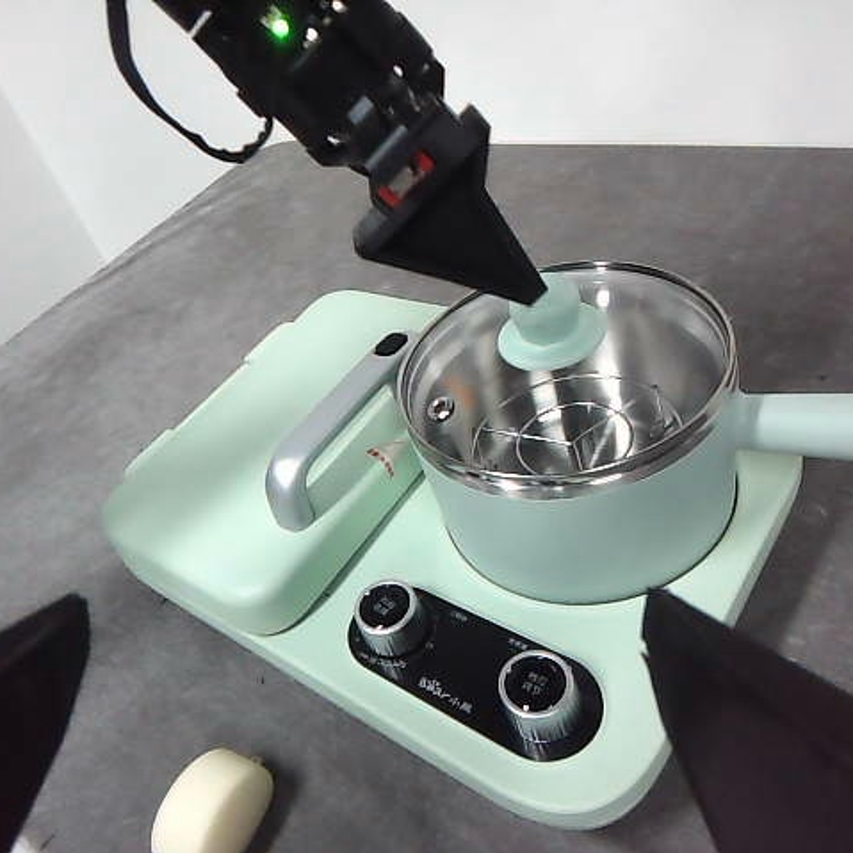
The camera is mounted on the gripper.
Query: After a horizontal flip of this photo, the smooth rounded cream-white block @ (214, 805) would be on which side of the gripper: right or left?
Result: right
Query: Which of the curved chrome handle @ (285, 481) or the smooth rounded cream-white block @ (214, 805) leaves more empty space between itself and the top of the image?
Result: the smooth rounded cream-white block
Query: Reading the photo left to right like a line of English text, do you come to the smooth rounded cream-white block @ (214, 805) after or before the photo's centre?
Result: before
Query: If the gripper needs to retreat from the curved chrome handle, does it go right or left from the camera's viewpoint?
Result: right
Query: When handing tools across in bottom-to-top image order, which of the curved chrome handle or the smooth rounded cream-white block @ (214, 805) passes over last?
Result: the curved chrome handle
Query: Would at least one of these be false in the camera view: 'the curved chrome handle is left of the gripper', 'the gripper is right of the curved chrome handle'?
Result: no
